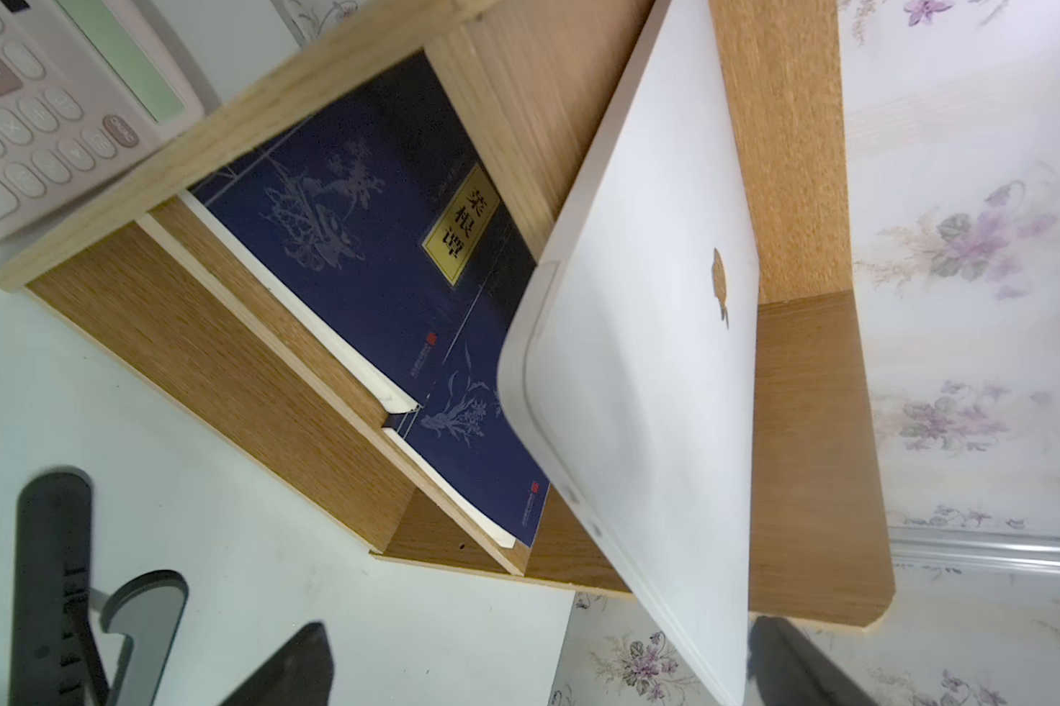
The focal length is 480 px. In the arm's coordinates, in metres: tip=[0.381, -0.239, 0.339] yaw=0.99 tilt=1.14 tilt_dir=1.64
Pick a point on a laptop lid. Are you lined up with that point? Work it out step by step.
Laptop lid: pixel (674, 279)
Going straight down, the gripper lands at: (15, 508)
Error right in the image: about 0.080 m
Error up in the image: about 0.088 m
Image right, in the arm's axes = (cos(yaw), sin(yaw)) = (cos(0.99), sin(0.99)) = (0.549, 0.836)
Image up, in the arm's axes = (-sin(yaw), cos(yaw)) = (-0.836, 0.549)
Move = error right * image right + error up * image up = 0.080 * (0.549, 0.836) + 0.088 * (-0.836, 0.549) = (-0.030, 0.115) m
New position = tip + move = (0.381, -0.239) + (-0.030, 0.115) = (0.351, -0.124) m
Length of the move = sqrt((-0.030)^2 + 0.115^2) = 0.119 m
Lined up (within 0.02 m)? 0.119 >= 0.02, so no
